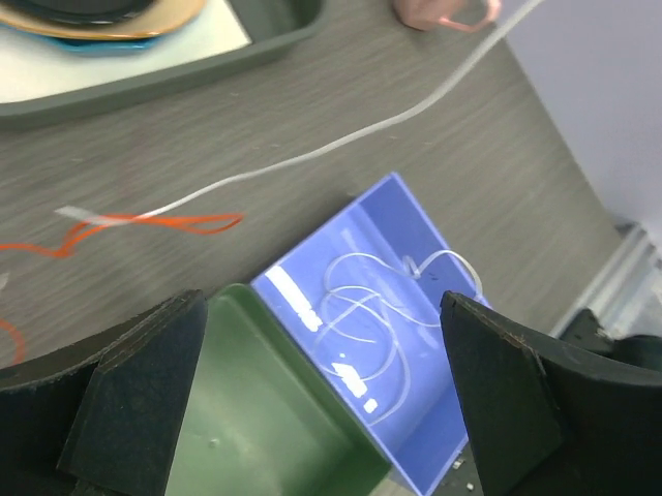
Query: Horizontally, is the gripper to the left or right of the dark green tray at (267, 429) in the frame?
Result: right
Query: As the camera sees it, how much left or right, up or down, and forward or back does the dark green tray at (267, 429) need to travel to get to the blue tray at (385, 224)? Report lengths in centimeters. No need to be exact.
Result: right: 11 centimeters, then up: 18 centimeters, then forward: 7 centimeters
